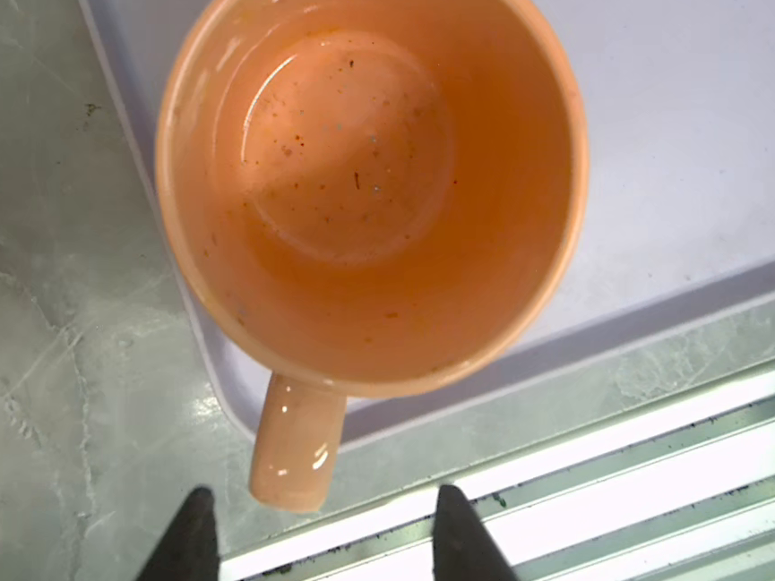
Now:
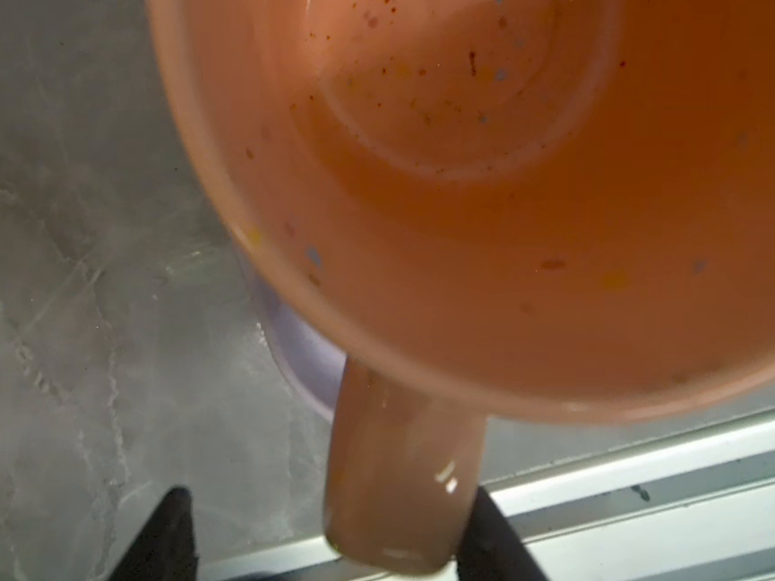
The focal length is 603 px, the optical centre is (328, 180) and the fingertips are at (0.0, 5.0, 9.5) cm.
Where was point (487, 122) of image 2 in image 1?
[368, 221]
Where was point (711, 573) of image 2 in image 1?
[553, 562]
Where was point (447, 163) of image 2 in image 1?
[341, 250]
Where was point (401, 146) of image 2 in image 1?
[309, 238]
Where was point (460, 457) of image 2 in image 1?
[330, 435]
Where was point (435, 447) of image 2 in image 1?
[316, 427]
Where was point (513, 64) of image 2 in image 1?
[384, 181]
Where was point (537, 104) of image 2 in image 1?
[399, 209]
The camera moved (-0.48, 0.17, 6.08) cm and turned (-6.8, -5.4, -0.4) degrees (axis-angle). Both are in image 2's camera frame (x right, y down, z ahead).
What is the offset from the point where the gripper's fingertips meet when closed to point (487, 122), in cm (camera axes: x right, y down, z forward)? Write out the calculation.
In image 1: (368, 221)
Lens distortion: small
With the camera's turn undone = (368, 221) rotated by (6.8, 5.4, 0.4) degrees = (426, 150)
Shift in x = 426 − 487 = -61 px
Pixels from centre = 426 − 328 = 98 px
Depth = (focal length × move right − pixels from centre × move ahead) ÷ shift = (603 × (-0.48) − 98 × 6.08) ÷ (-61) = (-289.44 − 595.84) ÷ (-61) = -885.28 ÷ (-61) = 14.5 cm
Right of the camera = (x − centre x) × depth ÷ focal length = (487 − 328) × 14.5 ÷ 603 = 3.8 cm
Down from the camera = (y − centre y) × depth ÷ focal length = (122 − 180) × 14.5 ÷ 603 = -1.4 cm
Offset = (right, down, depth) − fingertips = (3.8, -1.4, 14.5) − (0.0, 5.0, 9.5) = (3.8, -6.4, 5.0) cm
Between the fingers? no
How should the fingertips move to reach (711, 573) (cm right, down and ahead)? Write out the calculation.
In image 1: (553, 562)
Lens distortion: small
With the camera's turn undone = (553, 562) rotated by (6.8, 5.4, 0.4) degrees = (600, 482)
Shift in x = 600 − 711 = -111 px
Pixels from centre = 600 − 328 = 272 px
Depth = (focal length × move right − pixels from centre × move ahead) ÷ shift = (603 × (-0.48) − 272 × 6.08) ÷ (-111) = (-289.44 − 1653.76) ÷ (-111) = -1943.2 ÷ (-111) = 17.5 cm
Right of the camera ≈ 11.2 cm
Down from the camera ≈ 10.7 cm
Offset = (right, down, depth) − fingertips = (11.2, 10.7, 17.5) − (0.0, 5.0, 9.5) = (11.2, 5.7, 8.0) cm
Between the fingers? no
